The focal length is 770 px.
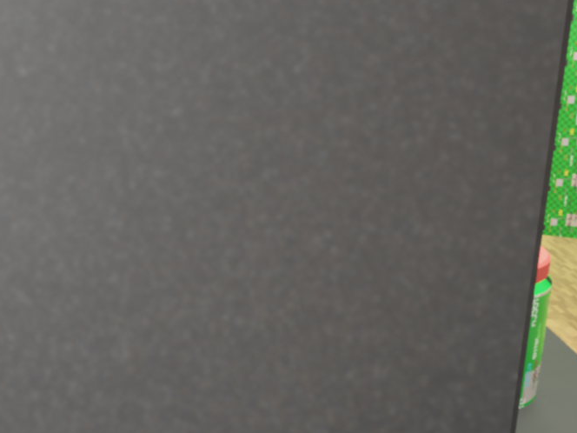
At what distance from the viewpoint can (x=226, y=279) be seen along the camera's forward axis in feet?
0.856

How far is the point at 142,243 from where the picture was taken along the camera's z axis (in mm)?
243

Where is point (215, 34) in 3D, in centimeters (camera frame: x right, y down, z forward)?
(-2.2, -5.5, 23.3)

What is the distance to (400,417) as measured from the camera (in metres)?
0.318

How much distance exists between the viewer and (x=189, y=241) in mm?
250

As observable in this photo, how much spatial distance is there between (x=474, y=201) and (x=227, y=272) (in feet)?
0.341

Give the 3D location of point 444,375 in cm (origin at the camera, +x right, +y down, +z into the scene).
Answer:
(6.4, 6.5, 32.2)

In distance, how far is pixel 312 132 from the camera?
0.259 metres

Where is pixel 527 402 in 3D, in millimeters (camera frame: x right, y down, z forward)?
(173, 134, 567)

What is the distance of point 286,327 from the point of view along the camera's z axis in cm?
27.8

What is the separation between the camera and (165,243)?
247 mm

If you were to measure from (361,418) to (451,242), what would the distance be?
3.08 inches

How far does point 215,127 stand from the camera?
0.243m

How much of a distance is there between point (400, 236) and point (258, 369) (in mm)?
72

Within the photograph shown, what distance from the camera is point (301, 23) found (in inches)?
9.66
